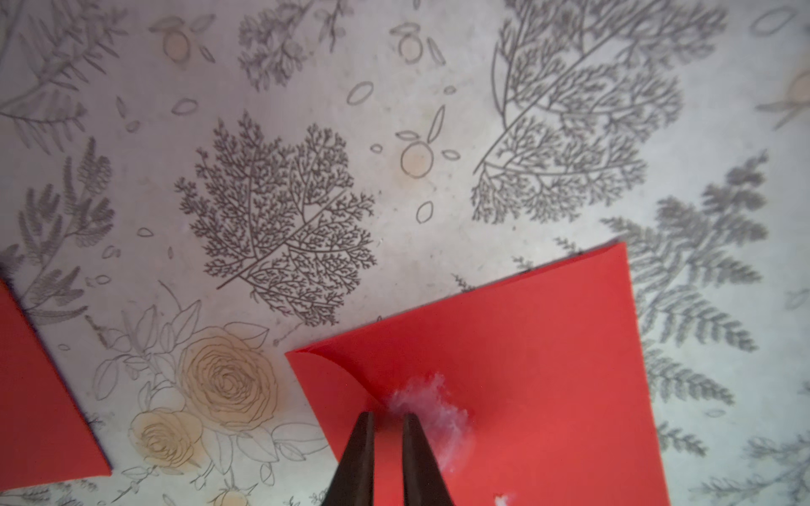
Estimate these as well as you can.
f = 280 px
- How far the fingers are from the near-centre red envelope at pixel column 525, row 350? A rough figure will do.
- 5 cm, roughly.
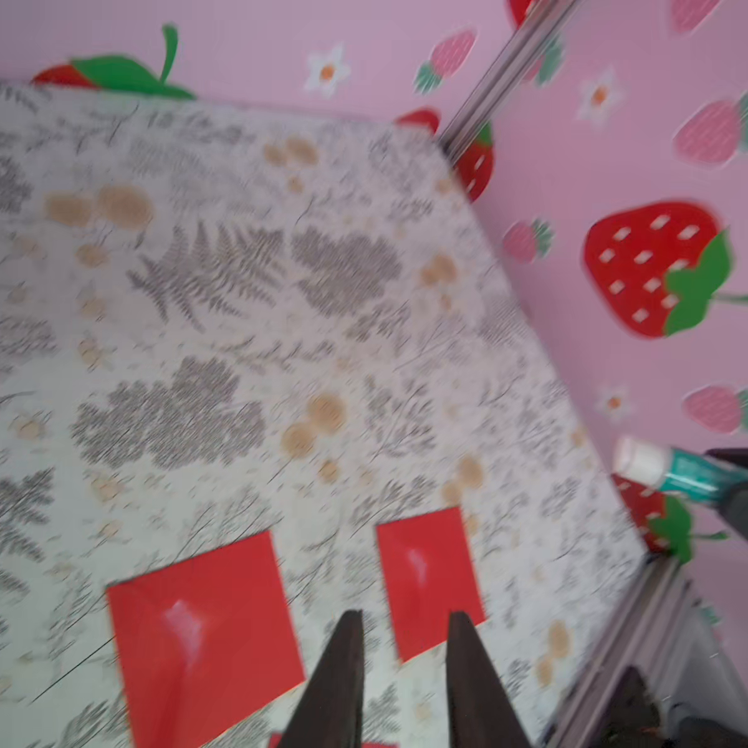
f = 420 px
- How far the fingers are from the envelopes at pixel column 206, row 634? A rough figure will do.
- 24 cm, roughly.
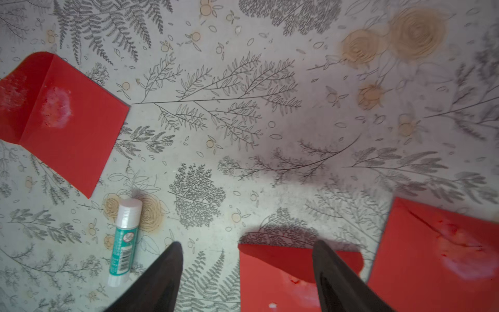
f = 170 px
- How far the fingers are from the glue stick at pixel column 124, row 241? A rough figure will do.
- 15 cm, roughly.
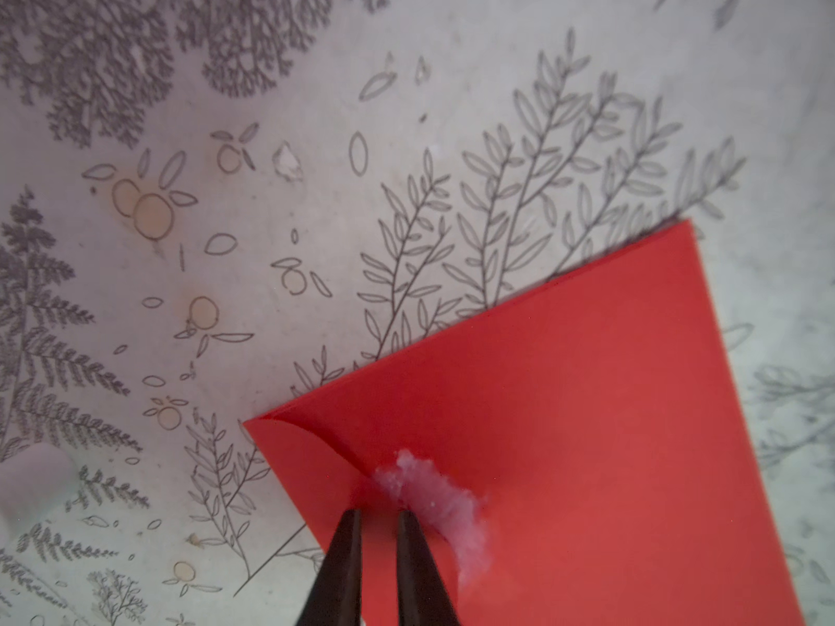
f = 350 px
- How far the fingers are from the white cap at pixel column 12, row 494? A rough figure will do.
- 10 cm, roughly.
